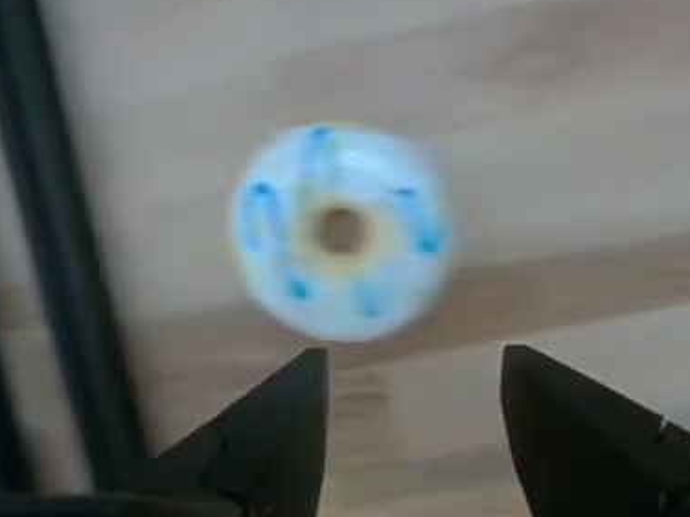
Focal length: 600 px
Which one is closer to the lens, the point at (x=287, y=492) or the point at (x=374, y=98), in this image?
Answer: The point at (x=287, y=492)
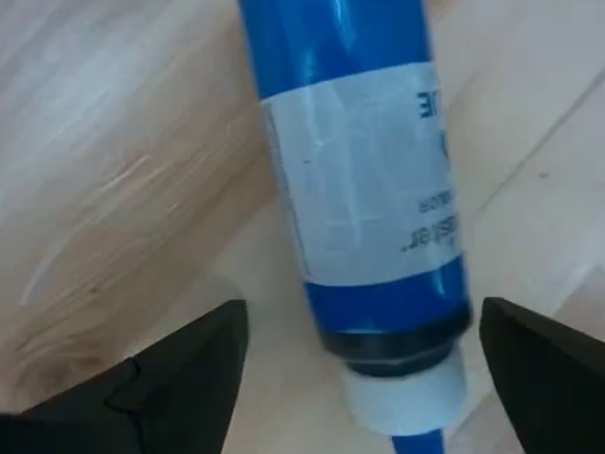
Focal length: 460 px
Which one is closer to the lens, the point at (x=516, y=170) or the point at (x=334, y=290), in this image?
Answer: The point at (x=334, y=290)
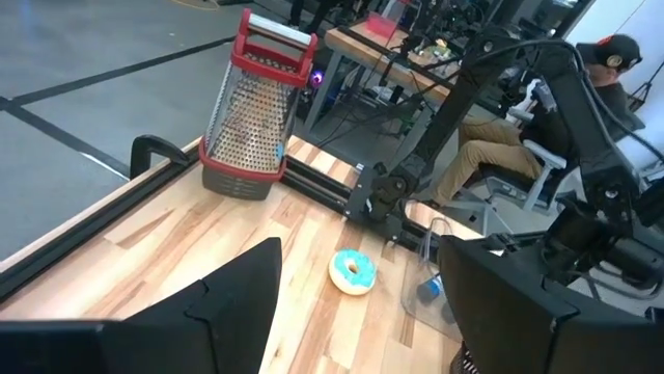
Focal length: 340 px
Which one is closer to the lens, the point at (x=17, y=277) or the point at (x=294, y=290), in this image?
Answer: The point at (x=17, y=277)
